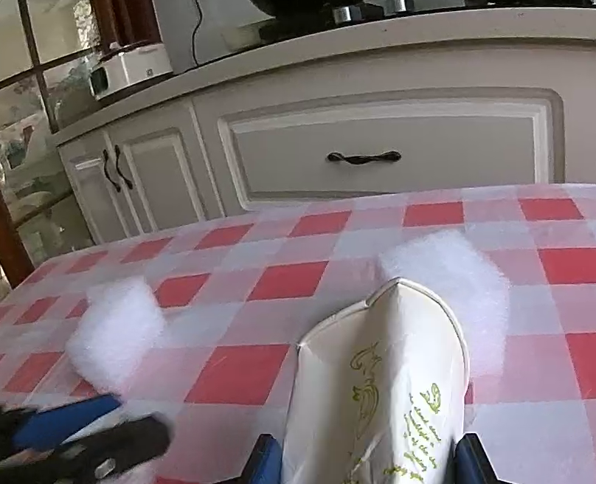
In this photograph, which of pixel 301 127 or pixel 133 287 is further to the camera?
pixel 301 127

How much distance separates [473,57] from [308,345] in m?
0.520

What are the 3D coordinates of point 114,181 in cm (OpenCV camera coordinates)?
(-51.4, -18.7, 120.2)

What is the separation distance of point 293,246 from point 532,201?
23.9cm

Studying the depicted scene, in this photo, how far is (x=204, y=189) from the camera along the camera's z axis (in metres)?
0.984

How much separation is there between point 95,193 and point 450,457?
1406 mm

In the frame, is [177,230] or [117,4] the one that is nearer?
[177,230]

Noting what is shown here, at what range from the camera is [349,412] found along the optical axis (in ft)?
0.383

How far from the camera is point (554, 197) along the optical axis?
0.405m

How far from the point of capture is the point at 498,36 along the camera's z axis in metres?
0.475

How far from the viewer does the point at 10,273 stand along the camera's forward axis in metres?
1.376

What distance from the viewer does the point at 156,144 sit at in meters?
1.015

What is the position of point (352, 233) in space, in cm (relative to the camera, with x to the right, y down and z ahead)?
(5.0, -0.8, 42.3)

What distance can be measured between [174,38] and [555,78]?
1.504m

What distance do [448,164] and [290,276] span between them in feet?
1.175

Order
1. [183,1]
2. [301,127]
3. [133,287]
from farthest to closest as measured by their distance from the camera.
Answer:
[183,1] → [301,127] → [133,287]

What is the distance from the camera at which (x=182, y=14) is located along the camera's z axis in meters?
1.527

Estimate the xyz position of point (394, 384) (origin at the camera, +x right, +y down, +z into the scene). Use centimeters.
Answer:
(2.4, 3.5, 10.8)

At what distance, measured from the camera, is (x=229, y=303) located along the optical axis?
361 millimetres

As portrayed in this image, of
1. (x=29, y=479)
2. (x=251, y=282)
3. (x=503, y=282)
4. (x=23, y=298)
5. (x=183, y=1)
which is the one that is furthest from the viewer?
(x=183, y=1)

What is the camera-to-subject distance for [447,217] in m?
0.411

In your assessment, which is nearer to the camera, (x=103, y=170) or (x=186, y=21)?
(x=103, y=170)

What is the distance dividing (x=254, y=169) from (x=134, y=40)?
1.208 metres
